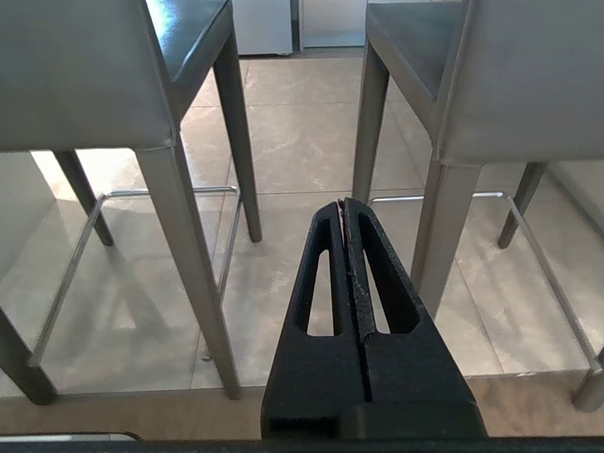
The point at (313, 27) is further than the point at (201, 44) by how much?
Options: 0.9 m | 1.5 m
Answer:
1.5 m
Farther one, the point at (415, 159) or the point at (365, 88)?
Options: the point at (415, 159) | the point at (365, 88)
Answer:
the point at (415, 159)
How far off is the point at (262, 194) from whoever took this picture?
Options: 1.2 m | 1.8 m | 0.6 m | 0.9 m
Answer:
1.2 m
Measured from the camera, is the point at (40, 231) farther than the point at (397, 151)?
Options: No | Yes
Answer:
No
